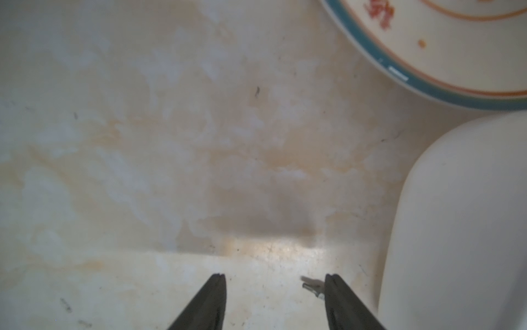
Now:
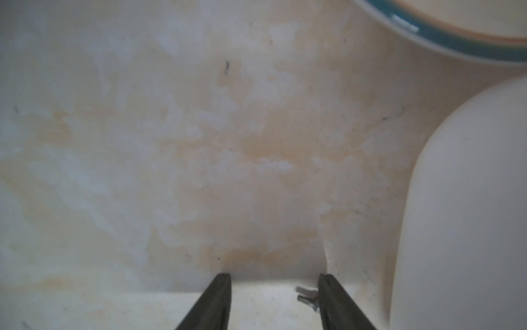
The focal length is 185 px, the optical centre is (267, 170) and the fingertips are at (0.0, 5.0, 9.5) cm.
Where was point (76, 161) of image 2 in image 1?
[123, 162]
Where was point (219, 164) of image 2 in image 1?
[244, 170]
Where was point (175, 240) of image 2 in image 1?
[202, 232]
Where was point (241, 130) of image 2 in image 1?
[265, 143]
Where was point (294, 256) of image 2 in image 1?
[301, 249]
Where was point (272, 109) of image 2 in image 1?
[292, 127]
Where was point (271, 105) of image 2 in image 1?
[291, 124]
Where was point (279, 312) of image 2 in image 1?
[286, 297]
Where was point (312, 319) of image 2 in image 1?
[313, 304]
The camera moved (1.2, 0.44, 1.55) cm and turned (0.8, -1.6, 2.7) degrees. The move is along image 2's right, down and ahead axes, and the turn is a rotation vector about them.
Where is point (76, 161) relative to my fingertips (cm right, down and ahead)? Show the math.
In image 1: (123, 162)
Lens distortion: small
With the camera's turn undone = (123, 162) rotated by (-0.8, 1.6, -2.7) degrees = (131, 171)
Disparity in x = 131 - 76 = 55 px
Pixels from centre = 131 - 267 = -136 px
Depth = (focal length * move right - pixels from centre * move ahead) / disparity = (185 * 1.2 - (-136) * 1.55) / 55 = (222 - (-210.8)) / 55 = 432.8 / 55 = 7.9 cm
Right of the camera = (x - centre x) * depth / focal length = (76 - 267) * 7.9 / 185 = -8.2 cm
Down from the camera = (y - centre y) * depth / focal length = (161 - 170) * 7.9 / 185 = -0.4 cm
Offset = (right, down, depth) - fingertips = (-8.2, -0.4, 7.9) - (0.0, 5.0, 9.5) = (-8.2, -5.4, -1.6) cm
Would closing now pinch that exact spot? no
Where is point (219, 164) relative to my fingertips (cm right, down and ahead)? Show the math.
In image 1: (244, 170)
Lens distortion: small
With the camera's turn undone = (244, 170) rotated by (-0.8, 1.6, -2.7) degrees = (249, 174)
Disparity in x = 249 - 219 = 30 px
Pixels from centre = 249 - 267 = -18 px
Depth = (focal length * move right - pixels from centre * move ahead) / disparity = (185 * 1.2 - (-18) * 1.55) / 30 = (222 - (-27.9)) / 30 = 249.9 / 30 = 8.3 cm
Right of the camera = (x - centre x) * depth / focal length = (219 - 267) * 8.3 / 185 = -2.2 cm
Down from the camera = (y - centre y) * depth / focal length = (164 - 170) * 8.3 / 185 = -0.3 cm
Offset = (right, down, depth) - fingertips = (-2.2, -0.3, 8.3) - (0.0, 5.0, 9.5) = (-2.2, -5.3, -1.2) cm
Would closing now pinch that exact spot? no
